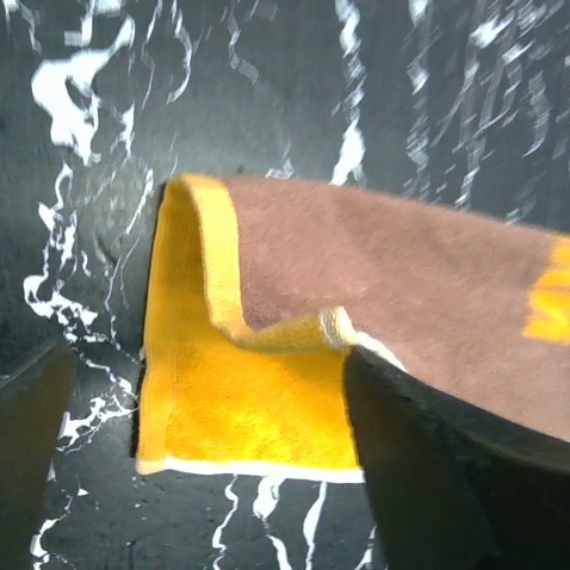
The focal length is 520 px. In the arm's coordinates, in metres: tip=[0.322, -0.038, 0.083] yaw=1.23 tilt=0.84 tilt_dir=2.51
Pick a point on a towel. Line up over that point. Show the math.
Towel: pixel (559, 328)
Spot straight below the gripper: (157, 323)
Error right in the picture ≈ 0.214 m
Error up in the picture ≈ -0.011 m
Picture right, in the arm's axes = (cos(yaw), sin(yaw)) = (cos(1.23), sin(1.23)) = (0.334, 0.942)
Picture up, in the arm's axes = (-sin(yaw), cos(yaw)) = (-0.942, 0.334)
Move = error right · picture right + error up · picture up = 0.214 · (0.334, 0.942) + (-0.011) · (-0.942, 0.334) = (0.082, 0.198) m
Target = tip + move = (0.322, -0.038) + (0.082, 0.198) = (0.404, 0.160) m
Length of the move = √(0.082² + 0.198²) = 0.214 m
Lined up already (within 0.02 m)? 0.214 ≥ 0.02, so no
